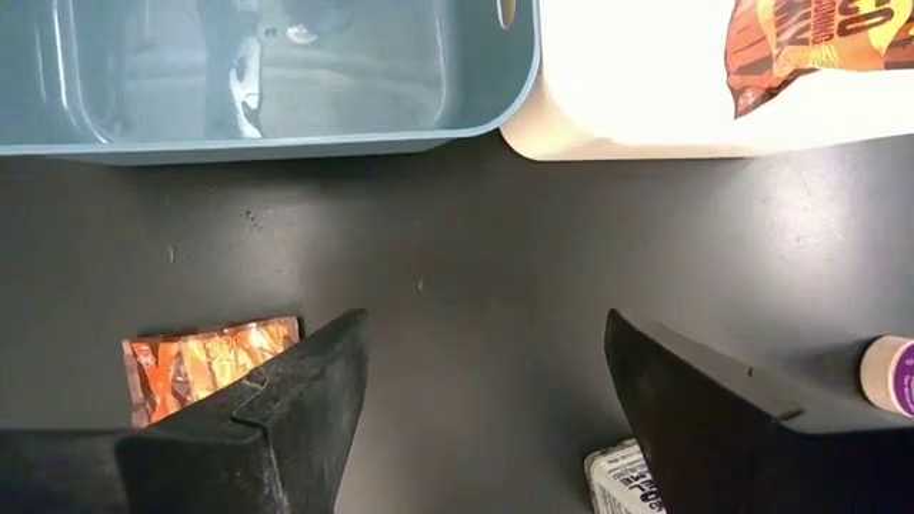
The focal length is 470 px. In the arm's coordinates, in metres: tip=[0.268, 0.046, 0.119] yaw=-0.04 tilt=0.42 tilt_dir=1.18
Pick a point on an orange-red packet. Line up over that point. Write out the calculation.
Orange-red packet: pixel (207, 363)
Going straight down, the gripper lands at: (437, 298)
Gap right in the image ≈ -0.102 m
Gap up in the image ≈ -0.026 m
Image right, in the arm's axes = (cos(yaw), sin(yaw)) = (cos(-0.04), sin(-0.04)) = (0.999, -0.040)
Image up, in the arm's axes = (-sin(yaw), cos(yaw)) = (0.040, 0.999)
Move = gap right × image right + gap up × image up = -0.102 × (0.999, -0.040) + (-0.026) × (0.040, 0.999) = (-0.103, -0.022) m
Goal = tip + move = (0.268, 0.046) + (-0.103, -0.022) = (0.165, 0.024) m
Length of the move = √((-0.103)² + (-0.022)²) = 0.105 m
Lined up before moving (within 0.02 m)? 0.105 ≥ 0.02, so no
